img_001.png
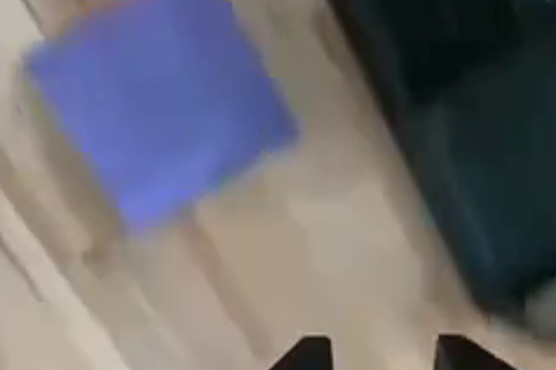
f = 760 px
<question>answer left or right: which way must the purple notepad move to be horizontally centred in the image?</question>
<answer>Right.</answer>
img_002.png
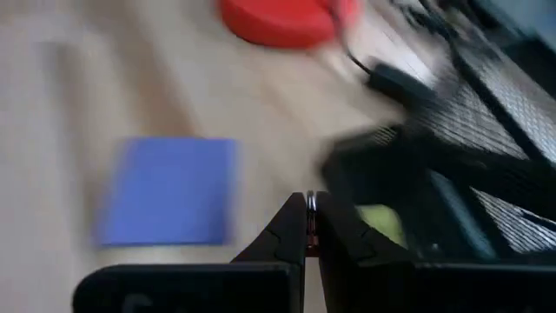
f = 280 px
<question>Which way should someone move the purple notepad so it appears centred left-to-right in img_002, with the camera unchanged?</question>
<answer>Right.</answer>
